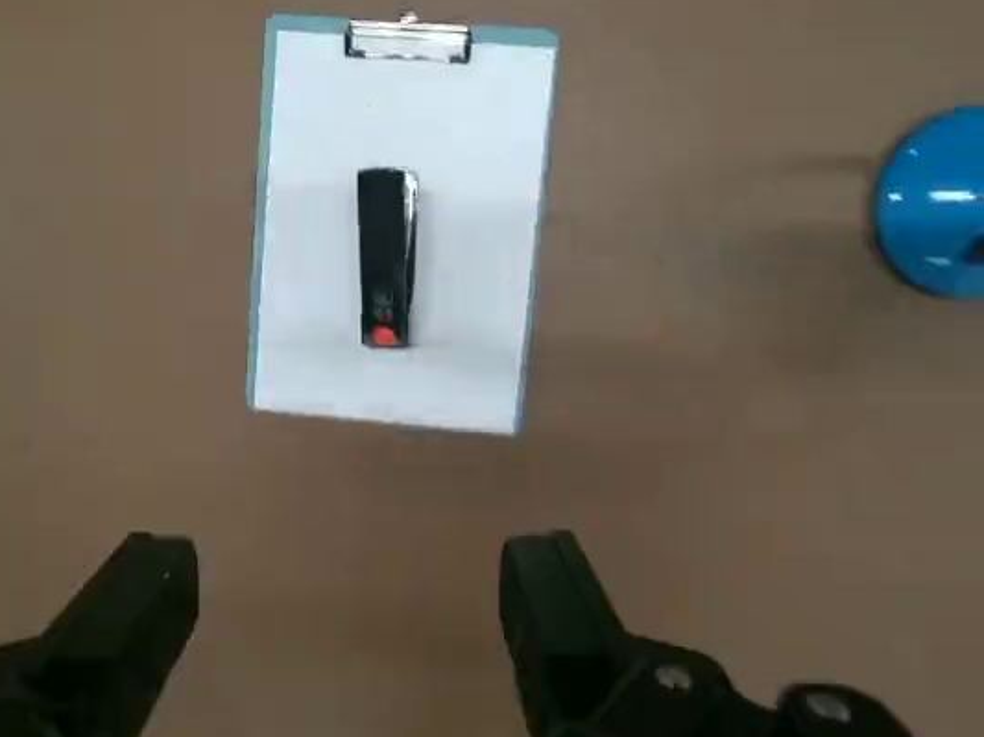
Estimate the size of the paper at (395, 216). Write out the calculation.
Physical size ≈ 31.3 cm
Edges: (378, 422), (413, 17)
Size in pixels = √((413 − 378)² + (422 − 17)²) = 407 px
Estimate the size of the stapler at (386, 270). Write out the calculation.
Physical size ≈ 12.7 cm
Edges: (386, 169), (386, 346)
Size in pixels = 346 − 169 = 177 px
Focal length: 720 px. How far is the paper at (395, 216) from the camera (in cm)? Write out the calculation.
Depth = focal length × physical size / size in pixels = 720 × 31.3 / 407 = 55.4 cm
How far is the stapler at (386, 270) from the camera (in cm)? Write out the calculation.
Depth = focal length × physical size / size in pixels = 720 × 12.7 / 177 = 51.7 cm
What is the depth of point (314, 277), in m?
0.56
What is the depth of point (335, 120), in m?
0.55
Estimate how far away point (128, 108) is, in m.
0.56
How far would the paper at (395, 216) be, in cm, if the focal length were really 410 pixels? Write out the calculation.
Depth = focal length × physical size / size in pixels = 410 × 31.3 / 407 = 31.5 cm
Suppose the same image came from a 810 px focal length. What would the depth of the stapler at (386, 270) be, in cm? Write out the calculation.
Depth = focal length × physical size / size in pixels = 810 × 12.7 / 177 = 58.1 cm
